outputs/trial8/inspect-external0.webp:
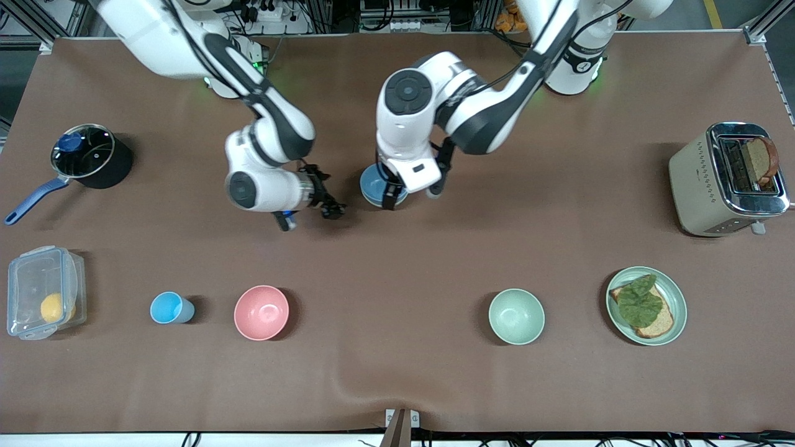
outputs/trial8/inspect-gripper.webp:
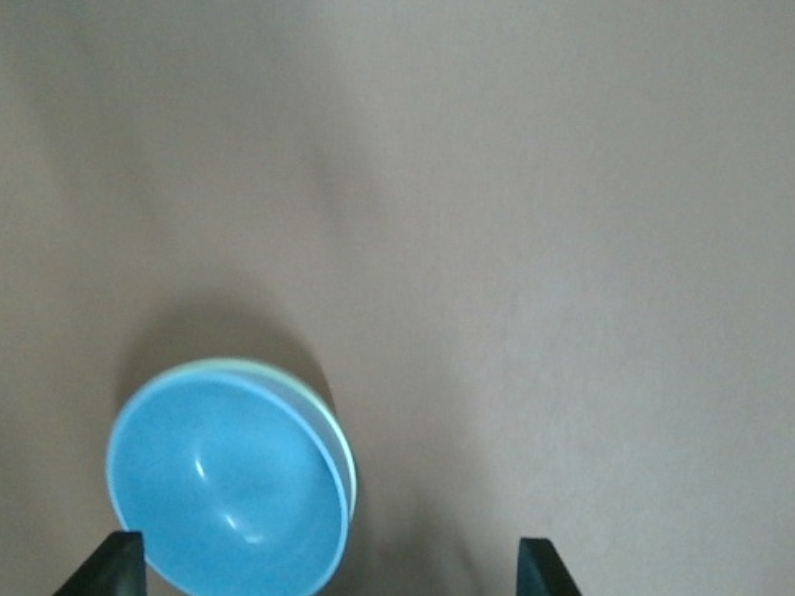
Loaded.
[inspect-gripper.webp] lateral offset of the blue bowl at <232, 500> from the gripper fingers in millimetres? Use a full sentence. To be in line with the blue bowl at <232, 500>, the fingertips should slide 73 mm to the left.
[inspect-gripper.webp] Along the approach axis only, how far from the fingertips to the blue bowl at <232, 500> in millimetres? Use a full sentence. Along the tool axis, the blue bowl at <232, 500> sits beyond the tool tip by 207 mm.
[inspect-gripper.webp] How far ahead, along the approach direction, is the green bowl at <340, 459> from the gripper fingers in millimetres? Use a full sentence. Projected onto the approach axis, the distance from the fingertips to the green bowl at <340, 459> comes to 177 mm.
